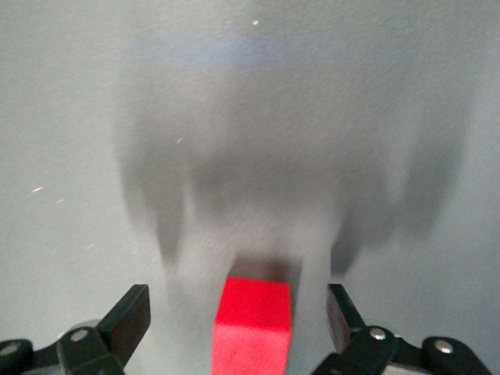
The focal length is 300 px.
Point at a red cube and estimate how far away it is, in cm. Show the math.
Position in the image: (252, 324)
Endpoints: (213, 325), (291, 328)
Apparent size = sqrt((291 - 213)**2 + (328 - 325)**2) = 78 px
Physical size ~ 3.4 cm
Depth = focal length * physical size / apparent size = 300 * 3.4 / 78 = 13.1 cm
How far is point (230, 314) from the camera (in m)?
0.14
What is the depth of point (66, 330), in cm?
18.4
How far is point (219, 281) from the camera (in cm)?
16.5
